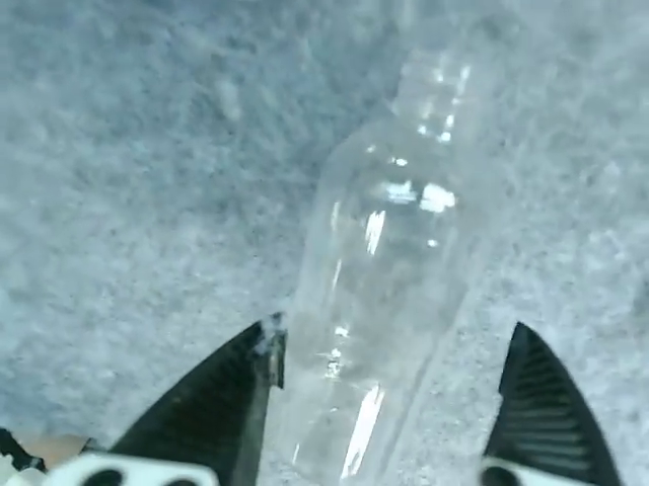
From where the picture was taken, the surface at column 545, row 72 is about 10.9 cm away.
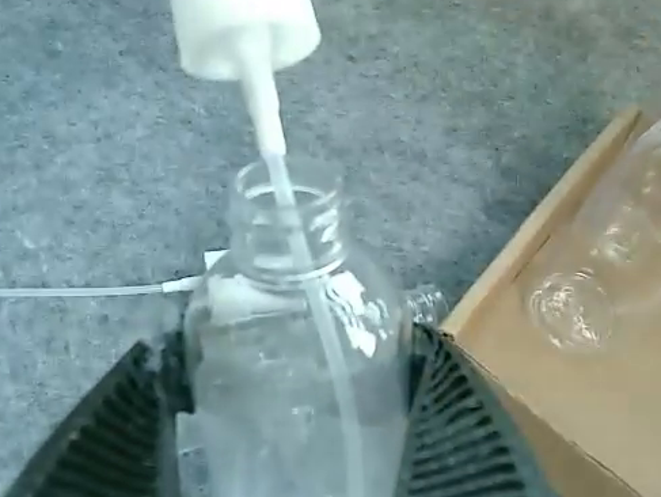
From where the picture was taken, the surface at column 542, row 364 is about 24.0 cm away.
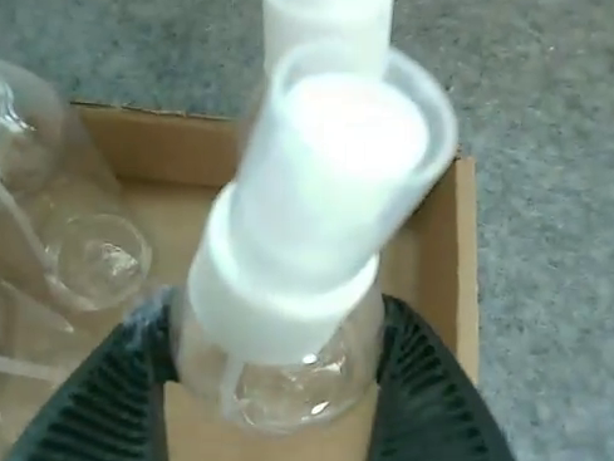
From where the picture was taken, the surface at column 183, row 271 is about 20.2 cm away.
